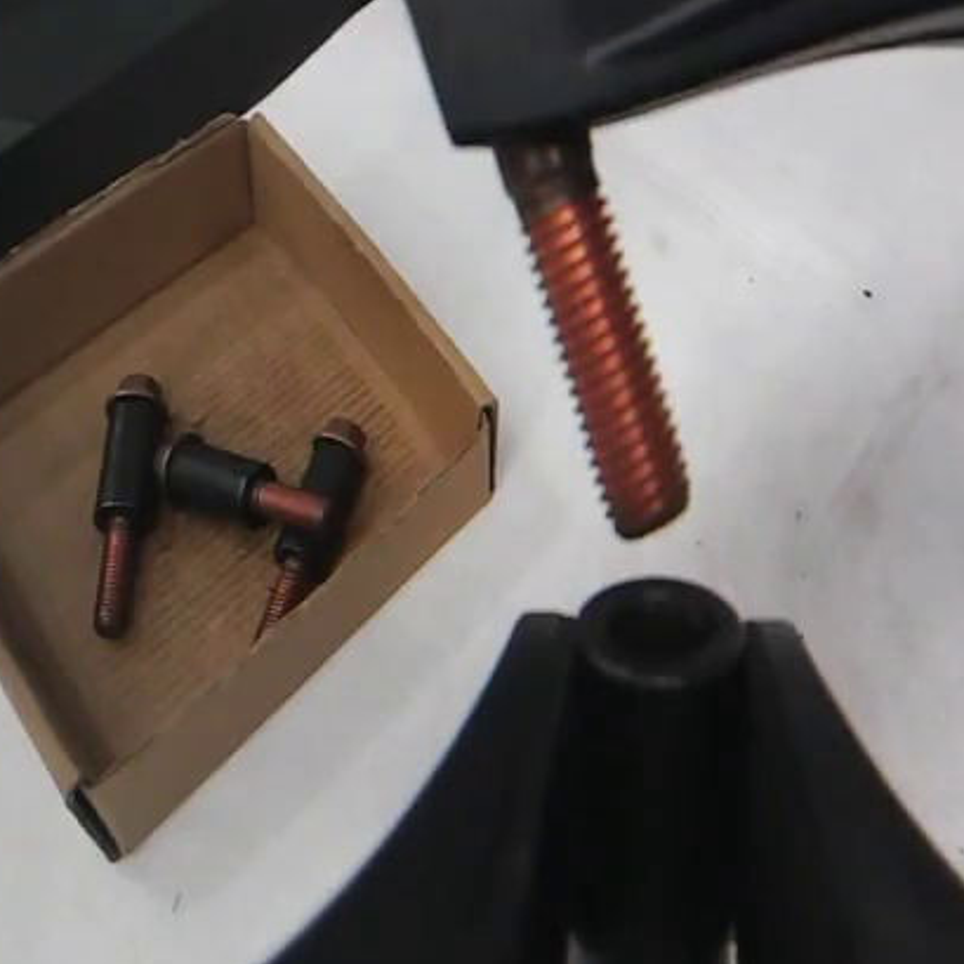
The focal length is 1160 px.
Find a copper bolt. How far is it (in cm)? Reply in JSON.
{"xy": [599, 352], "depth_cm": 10.4}
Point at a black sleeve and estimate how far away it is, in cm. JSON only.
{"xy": [656, 637], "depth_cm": 10.4}
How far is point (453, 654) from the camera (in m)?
0.334
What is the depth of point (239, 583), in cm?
34.4
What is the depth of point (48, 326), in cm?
37.8
